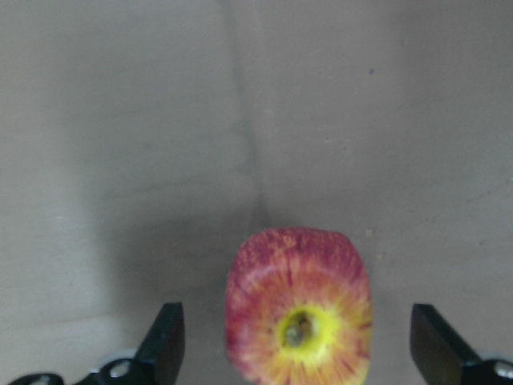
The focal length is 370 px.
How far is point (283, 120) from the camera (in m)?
0.181
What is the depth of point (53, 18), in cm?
17.8
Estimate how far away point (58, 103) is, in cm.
18.3
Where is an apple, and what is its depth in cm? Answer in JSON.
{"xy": [298, 310], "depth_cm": 13.3}
